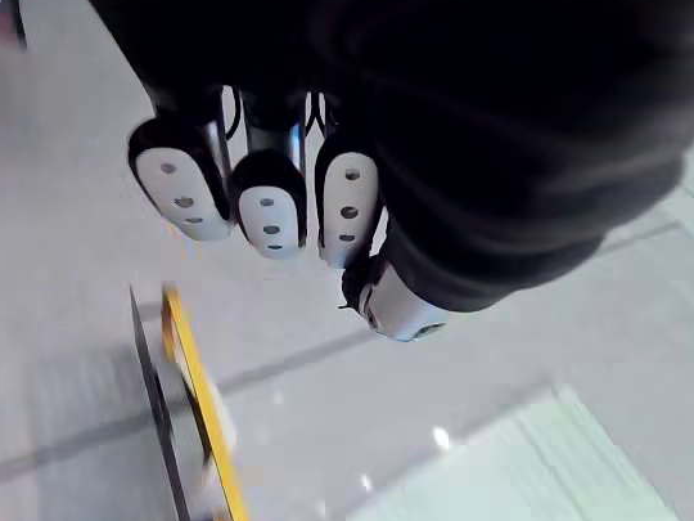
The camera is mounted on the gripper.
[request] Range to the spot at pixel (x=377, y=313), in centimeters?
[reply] 10.9 centimeters.
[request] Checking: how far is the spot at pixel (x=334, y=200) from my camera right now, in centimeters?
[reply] 10.3 centimeters.
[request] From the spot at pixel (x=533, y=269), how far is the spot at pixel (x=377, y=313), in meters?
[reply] 0.052 meters.
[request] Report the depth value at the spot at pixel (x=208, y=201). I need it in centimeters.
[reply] 12.1 centimeters.
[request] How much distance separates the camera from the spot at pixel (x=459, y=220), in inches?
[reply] 2.4 inches.
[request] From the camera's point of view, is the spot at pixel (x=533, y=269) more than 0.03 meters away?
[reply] Yes.
